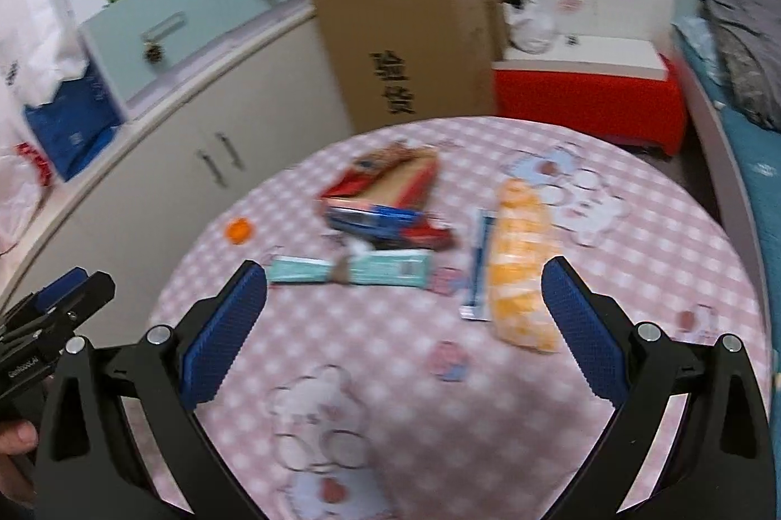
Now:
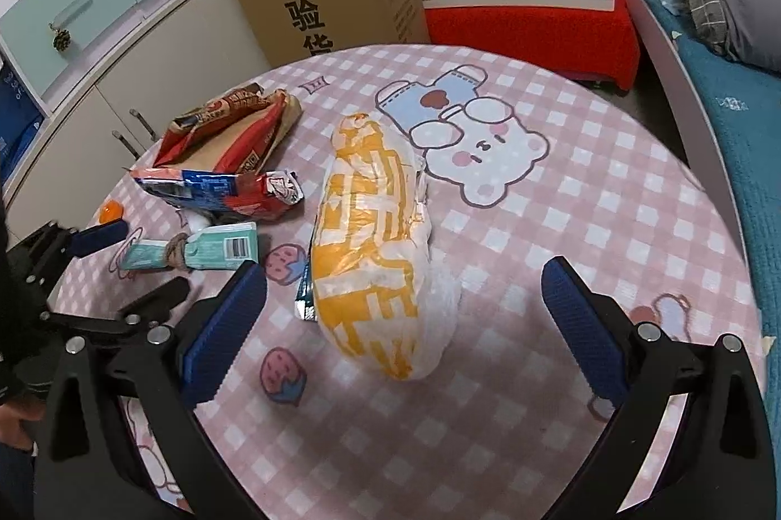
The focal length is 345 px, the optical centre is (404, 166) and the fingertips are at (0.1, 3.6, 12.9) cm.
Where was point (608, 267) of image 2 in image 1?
[665, 286]
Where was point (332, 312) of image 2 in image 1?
[510, 307]
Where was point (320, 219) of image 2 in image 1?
[492, 247]
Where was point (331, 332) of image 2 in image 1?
[506, 321]
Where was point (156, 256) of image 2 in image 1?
[317, 272]
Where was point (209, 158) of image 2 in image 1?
[384, 196]
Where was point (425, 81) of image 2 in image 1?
[538, 152]
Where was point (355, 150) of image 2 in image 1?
[519, 202]
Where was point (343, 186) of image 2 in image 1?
[512, 226]
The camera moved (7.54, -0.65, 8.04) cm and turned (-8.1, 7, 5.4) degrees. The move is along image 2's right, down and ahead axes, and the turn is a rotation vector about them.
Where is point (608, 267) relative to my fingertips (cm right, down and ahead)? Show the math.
Match in image 1: (665, 286)
Lens distortion: too large to triangulate
Depth by eye: about 14.2 cm
Right of the camera: about 9.9 cm
Down from the camera: about 4.9 cm
Offset = (right, down, depth) - fingertips = (9.9, 4.9, 14.2) - (0.1, 3.6, 12.9) = (9.8, 1.3, 1.3) cm
Between the fingers? no
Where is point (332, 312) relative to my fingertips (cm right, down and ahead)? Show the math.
Match in image 1: (510, 307)
Lens distortion: too large to triangulate
Depth by eye: about 12.7 cm
Right of the camera: about -2.9 cm
Down from the camera: about 5.9 cm
Offset = (right, down, depth) - fingertips = (-2.9, 5.9, 12.7) - (0.1, 3.6, 12.9) = (-3.0, 2.3, -0.2) cm
Between the fingers? no
